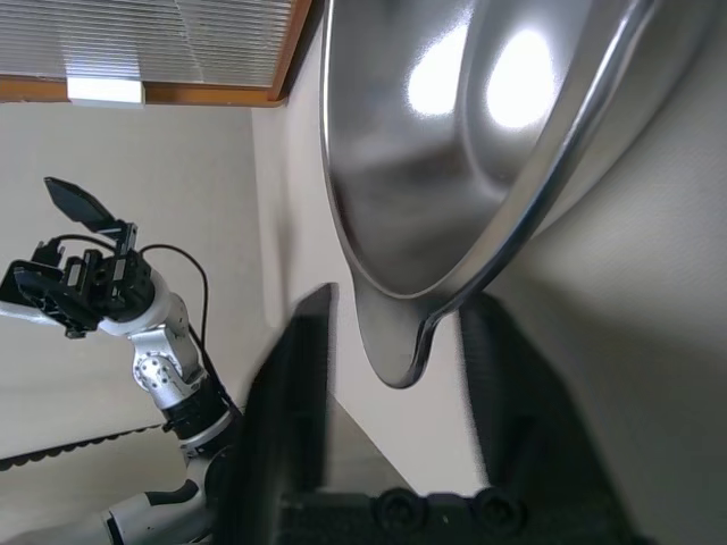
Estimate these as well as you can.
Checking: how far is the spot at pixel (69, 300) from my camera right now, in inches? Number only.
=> 13.3
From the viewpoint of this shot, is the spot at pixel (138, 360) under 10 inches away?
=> No.
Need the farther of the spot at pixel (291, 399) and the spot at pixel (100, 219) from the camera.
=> spot at pixel (100, 219)
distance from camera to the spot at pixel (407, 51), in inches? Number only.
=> 6.0
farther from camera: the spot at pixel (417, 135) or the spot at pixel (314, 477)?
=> spot at pixel (417, 135)
